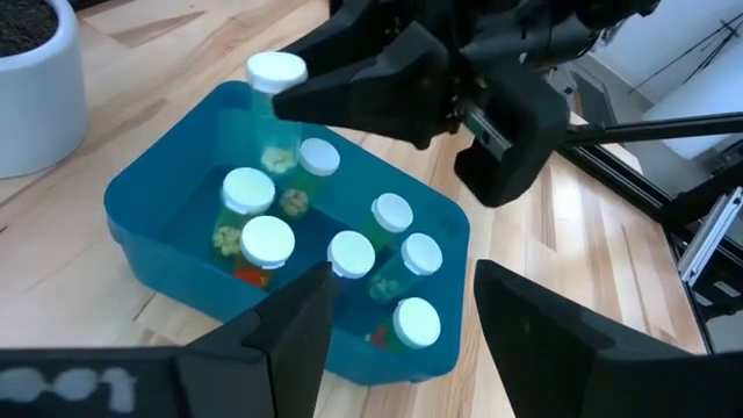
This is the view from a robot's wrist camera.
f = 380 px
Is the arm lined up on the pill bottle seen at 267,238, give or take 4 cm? No.
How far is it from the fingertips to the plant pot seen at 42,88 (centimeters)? About 20.7 cm.
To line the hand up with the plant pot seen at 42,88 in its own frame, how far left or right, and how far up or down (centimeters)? Left by 17.5 cm, up by 5.0 cm.
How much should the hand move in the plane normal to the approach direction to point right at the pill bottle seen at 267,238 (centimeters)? Left by 6.4 cm, down by 2.2 cm.
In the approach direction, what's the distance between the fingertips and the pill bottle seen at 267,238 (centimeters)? About 7.7 cm.
